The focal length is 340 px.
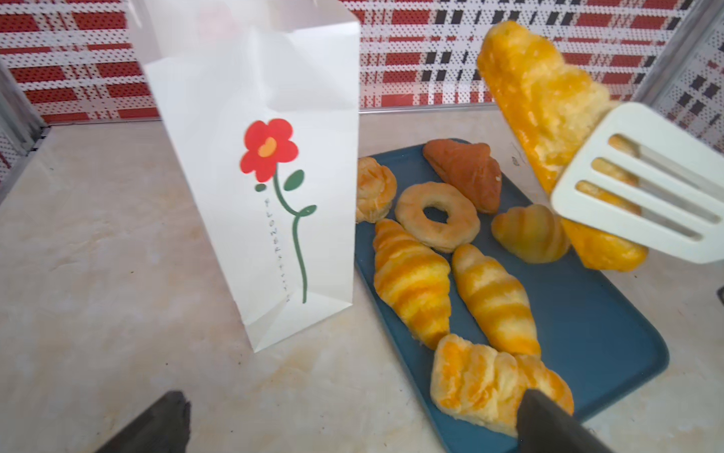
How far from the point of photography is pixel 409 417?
309 mm

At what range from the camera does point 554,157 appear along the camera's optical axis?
0.17 meters

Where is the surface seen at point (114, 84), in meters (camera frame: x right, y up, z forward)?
(-0.408, 0.219, 0.539)

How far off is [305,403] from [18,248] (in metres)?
0.38

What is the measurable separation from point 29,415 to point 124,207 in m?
0.23

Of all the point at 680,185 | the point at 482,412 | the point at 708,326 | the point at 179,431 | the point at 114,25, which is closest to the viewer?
the point at 179,431

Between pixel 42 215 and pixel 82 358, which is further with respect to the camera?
pixel 42 215

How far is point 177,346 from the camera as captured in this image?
32.8 centimetres

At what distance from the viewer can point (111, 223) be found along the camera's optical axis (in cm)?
41.3

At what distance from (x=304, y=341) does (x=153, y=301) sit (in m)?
0.17

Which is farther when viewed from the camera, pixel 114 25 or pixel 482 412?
pixel 114 25

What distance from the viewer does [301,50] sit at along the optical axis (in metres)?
0.17

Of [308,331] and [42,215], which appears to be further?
[42,215]

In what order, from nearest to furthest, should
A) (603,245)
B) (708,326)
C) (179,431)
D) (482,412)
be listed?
(179,431)
(603,245)
(482,412)
(708,326)

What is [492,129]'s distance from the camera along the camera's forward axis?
0.62 meters

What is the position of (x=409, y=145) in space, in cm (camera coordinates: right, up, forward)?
(7.9, 12.6, 56.5)

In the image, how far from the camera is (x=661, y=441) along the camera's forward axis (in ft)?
1.04

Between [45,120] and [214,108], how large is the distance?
0.61m

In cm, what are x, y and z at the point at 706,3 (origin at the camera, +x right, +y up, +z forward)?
(63.6, 38.6, 63.4)

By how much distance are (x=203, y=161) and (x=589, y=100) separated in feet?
0.63

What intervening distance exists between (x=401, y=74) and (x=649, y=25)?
488 millimetres

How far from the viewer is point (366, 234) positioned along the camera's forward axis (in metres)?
0.43

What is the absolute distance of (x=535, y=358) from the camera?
0.998 ft
